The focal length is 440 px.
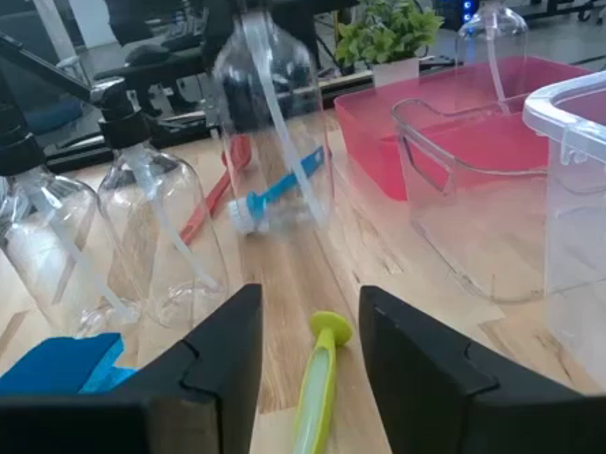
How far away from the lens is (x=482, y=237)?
15.02 inches

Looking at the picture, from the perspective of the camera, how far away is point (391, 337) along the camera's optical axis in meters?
0.09

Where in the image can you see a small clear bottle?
(269, 116)

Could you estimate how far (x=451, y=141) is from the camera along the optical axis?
1.491 ft

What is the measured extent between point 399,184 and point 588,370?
0.24 meters

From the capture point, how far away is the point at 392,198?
1.520 ft

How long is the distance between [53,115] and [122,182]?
1.707 feet

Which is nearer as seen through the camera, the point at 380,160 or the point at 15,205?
the point at 15,205

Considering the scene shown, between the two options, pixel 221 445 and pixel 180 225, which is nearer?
pixel 221 445

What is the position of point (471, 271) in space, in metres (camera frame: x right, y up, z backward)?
(0.129, -0.035, -0.351)

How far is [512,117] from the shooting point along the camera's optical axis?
461 mm

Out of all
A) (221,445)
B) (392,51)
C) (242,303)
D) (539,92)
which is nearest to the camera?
(221,445)

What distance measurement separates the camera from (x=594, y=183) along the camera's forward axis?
224mm

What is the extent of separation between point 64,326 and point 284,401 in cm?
18.0

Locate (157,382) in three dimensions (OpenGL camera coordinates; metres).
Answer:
(-0.020, -0.021, -0.059)

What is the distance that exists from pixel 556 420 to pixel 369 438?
0.22m

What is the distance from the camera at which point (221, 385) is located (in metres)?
0.06

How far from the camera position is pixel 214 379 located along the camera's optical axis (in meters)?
0.06
